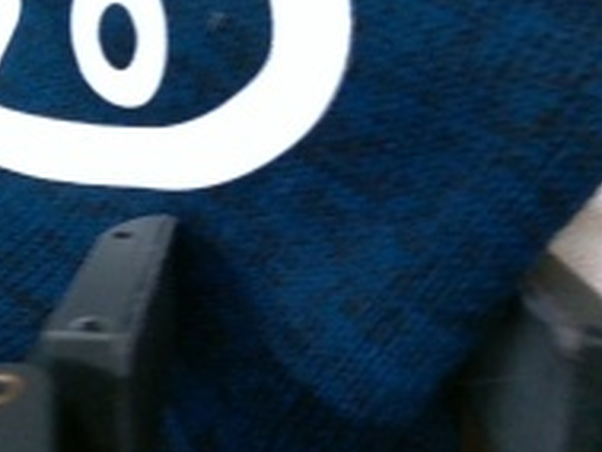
Check whether the distance from the camera to the cloth at pixel (x=460, y=77) is below 10 cm. Return a boolean.
true
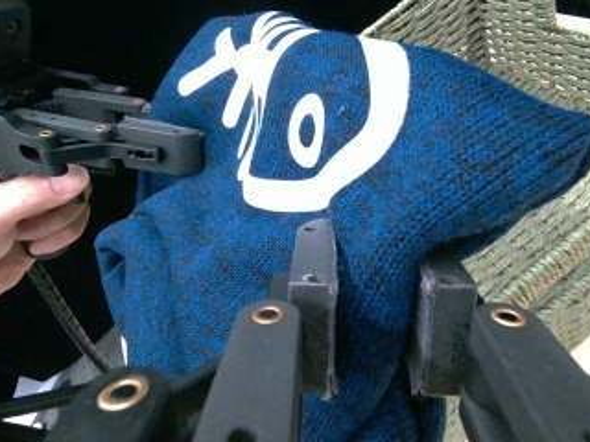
Check whether the distance from the camera to the surface at (x=59, y=378) is below 70 cm. Return a boolean.
false
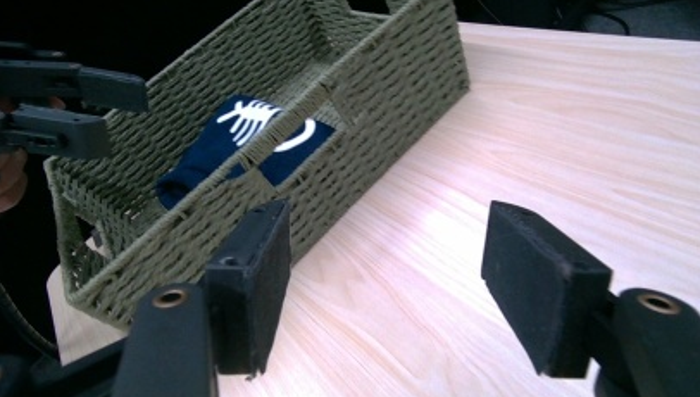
Check whether the distance from the camera to the surface at (x=383, y=111) is below 20 cm. Return a boolean.
false
